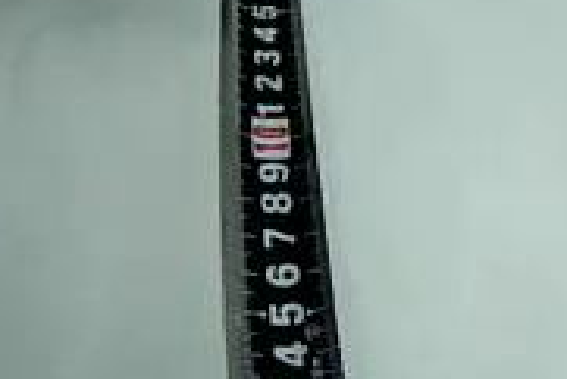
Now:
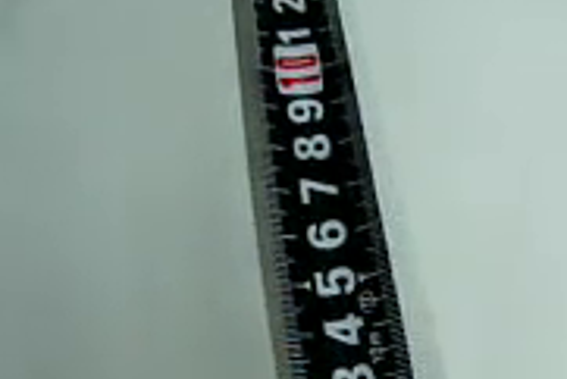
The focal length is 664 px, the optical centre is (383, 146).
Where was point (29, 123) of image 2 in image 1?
[34, 137]
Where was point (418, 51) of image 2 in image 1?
[380, 104]
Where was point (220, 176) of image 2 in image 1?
[200, 195]
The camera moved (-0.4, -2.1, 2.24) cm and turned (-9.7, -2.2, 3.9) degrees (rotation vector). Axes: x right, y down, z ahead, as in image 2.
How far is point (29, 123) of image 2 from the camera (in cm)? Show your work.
In image 1: (34, 137)
Lens distortion: too large to triangulate
Depth by eye ~ 16.4 cm
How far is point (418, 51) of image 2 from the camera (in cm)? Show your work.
In image 1: (380, 104)
Lens distortion: small
Without the rotation = (380, 104) rotated by (9.7, 2.2, -3.9) degrees = (399, -12)
Shift in y = -12 - 51 = -63 px
Pixels from centre = -12 - 146 = -158 px
Depth = (focal length * move down - pixels from centre * move ahead) / shift = (664 * (-2.1) - (-158) * 2.24) / (-63) = (-1394.4 - (-353.92)) / (-63) = -1040.48 / (-63) = 16.5 cm
